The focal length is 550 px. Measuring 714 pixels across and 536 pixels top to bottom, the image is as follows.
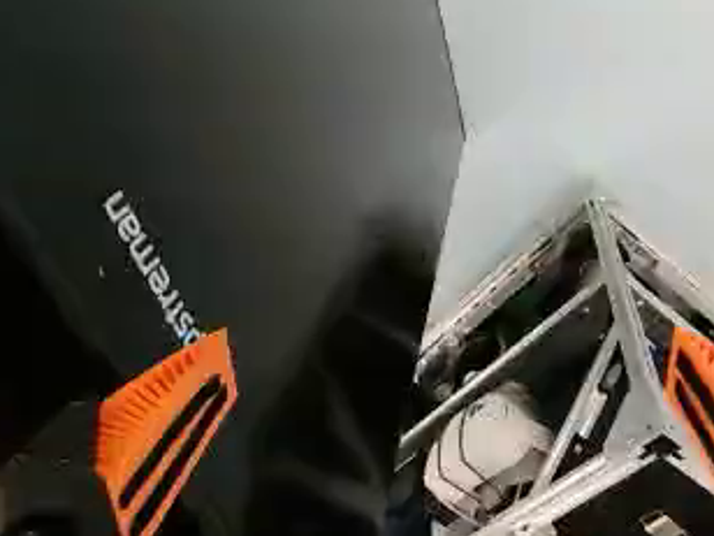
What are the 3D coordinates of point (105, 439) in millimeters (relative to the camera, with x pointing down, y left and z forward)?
(38, 56, 139)

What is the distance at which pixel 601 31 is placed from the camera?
743 mm

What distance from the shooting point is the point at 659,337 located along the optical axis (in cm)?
65.3

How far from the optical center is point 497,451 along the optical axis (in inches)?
25.83

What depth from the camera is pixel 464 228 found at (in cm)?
98.6

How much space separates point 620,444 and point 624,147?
0.543m

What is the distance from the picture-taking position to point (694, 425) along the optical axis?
153 millimetres

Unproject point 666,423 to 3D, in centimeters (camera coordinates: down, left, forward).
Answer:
(13.0, -25.6, 43.6)

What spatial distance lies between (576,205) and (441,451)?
471mm

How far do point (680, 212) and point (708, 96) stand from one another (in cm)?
20.0

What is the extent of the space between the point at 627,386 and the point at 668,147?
0.470m

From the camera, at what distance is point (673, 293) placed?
35.18 inches

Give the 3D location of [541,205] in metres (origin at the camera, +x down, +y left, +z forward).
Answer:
(-0.108, -0.319, 0.921)

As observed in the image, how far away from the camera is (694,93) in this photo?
2.478 feet

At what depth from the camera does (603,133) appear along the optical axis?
82.5 cm

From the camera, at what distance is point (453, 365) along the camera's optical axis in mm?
1046
